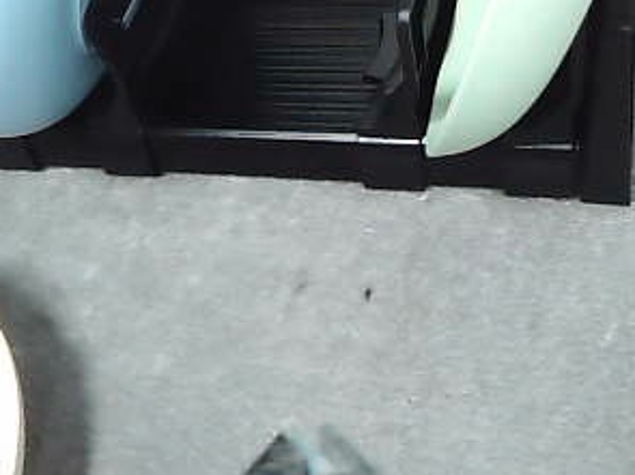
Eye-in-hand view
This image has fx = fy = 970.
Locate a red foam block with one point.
Not visible.
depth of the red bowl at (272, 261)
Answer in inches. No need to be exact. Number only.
Not in the image.
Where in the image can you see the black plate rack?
(270, 78)
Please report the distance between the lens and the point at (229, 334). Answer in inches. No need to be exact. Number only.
13
